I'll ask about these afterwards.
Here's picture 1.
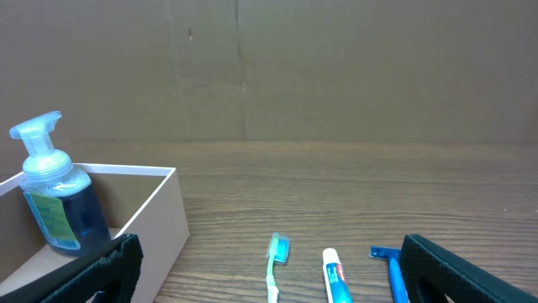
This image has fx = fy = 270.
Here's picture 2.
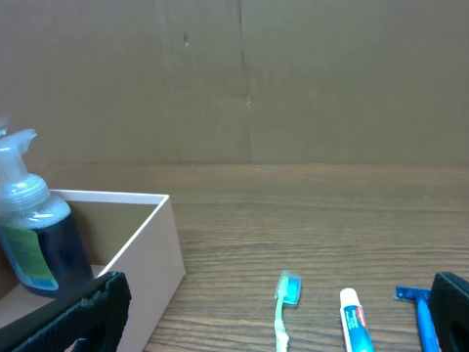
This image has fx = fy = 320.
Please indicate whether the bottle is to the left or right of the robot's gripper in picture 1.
Left.
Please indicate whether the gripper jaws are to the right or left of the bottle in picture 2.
Right.
